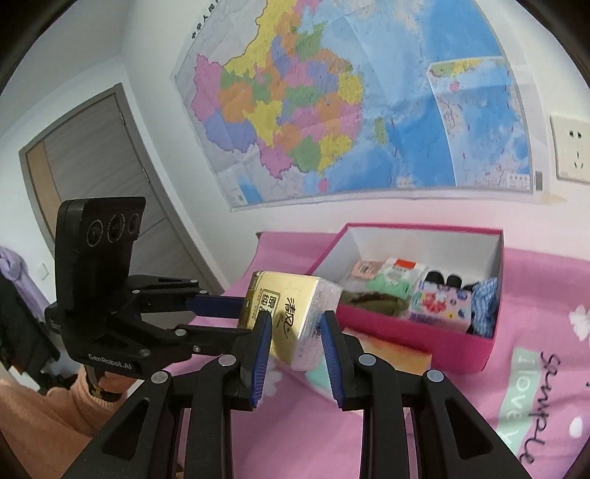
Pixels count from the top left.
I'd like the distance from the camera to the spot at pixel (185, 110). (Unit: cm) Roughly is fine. Roughly 65 cm.
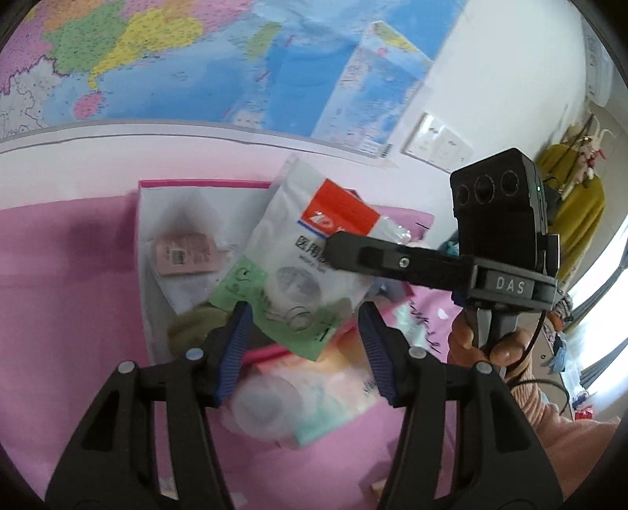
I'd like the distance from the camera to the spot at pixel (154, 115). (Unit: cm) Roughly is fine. Roughly 18 cm.
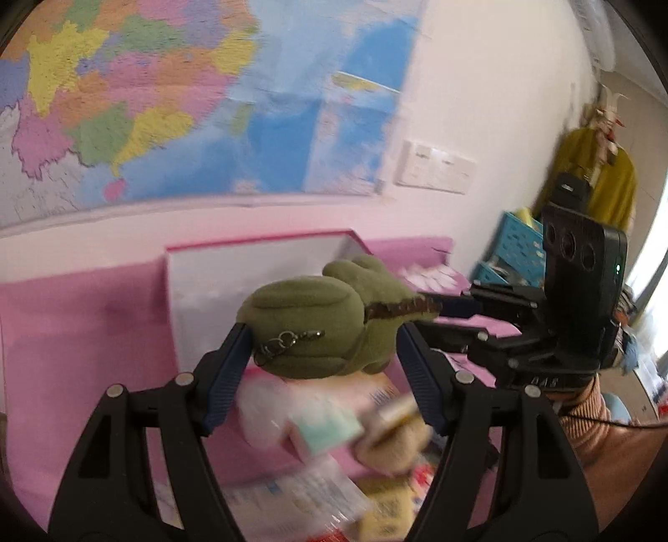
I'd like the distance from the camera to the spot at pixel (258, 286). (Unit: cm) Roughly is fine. Roughly 39 cm.
